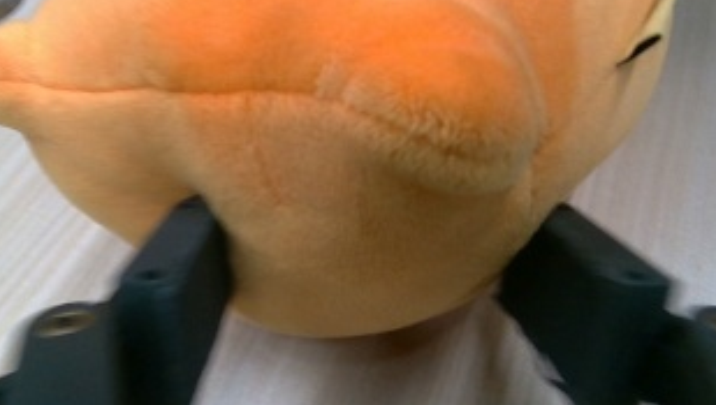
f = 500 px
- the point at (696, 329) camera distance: 7 centimetres
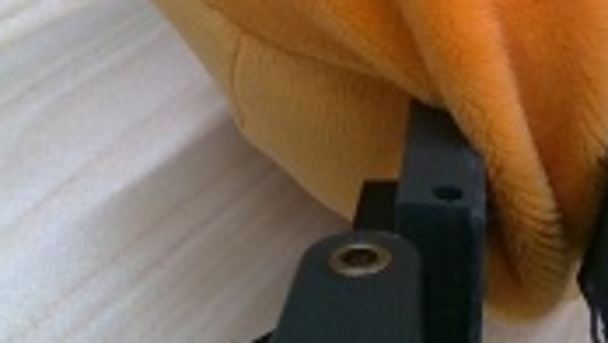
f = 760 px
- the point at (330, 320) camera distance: 7 centimetres
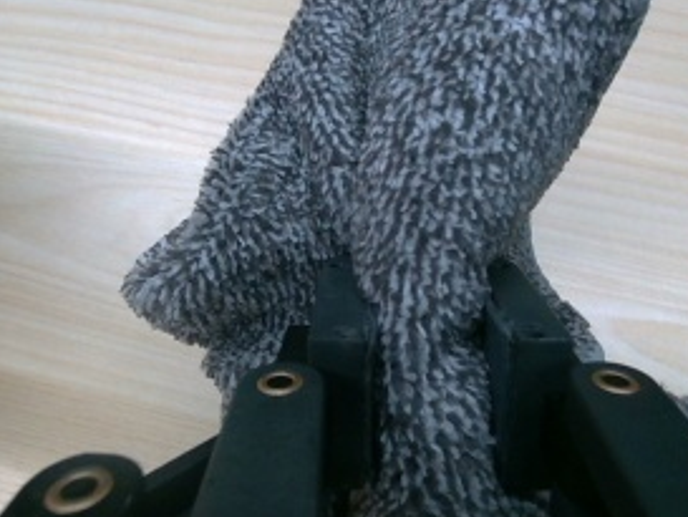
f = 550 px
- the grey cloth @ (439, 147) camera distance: 8 centimetres
